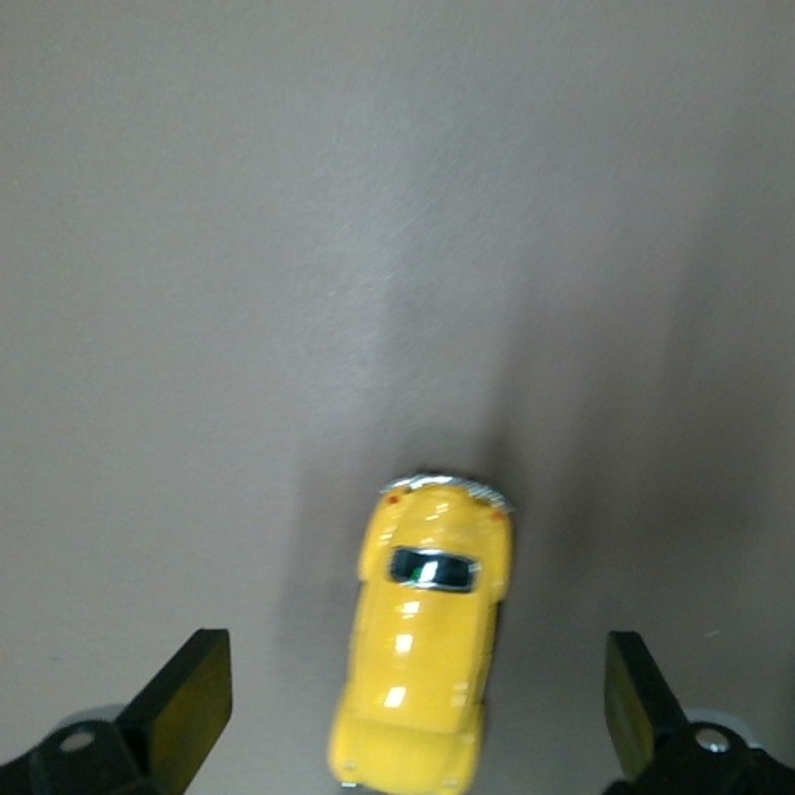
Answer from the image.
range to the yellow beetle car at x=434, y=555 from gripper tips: 3.0 cm
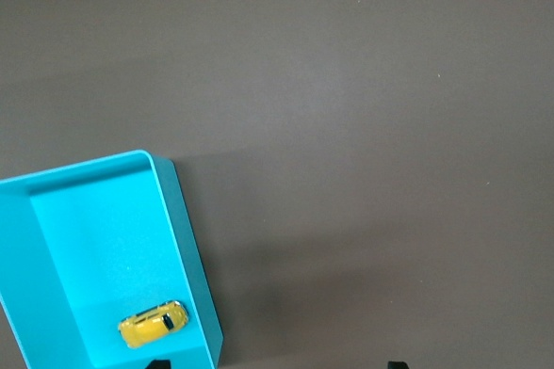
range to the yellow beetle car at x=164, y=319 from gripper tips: 41.4 cm
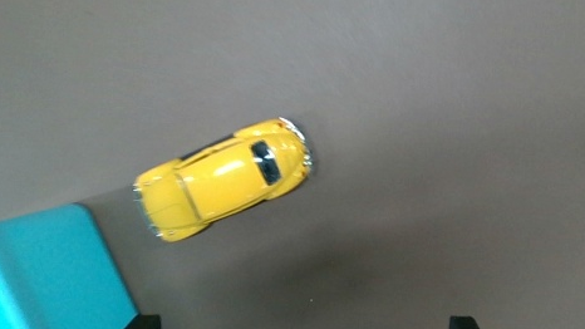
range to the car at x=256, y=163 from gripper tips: 13.0 cm
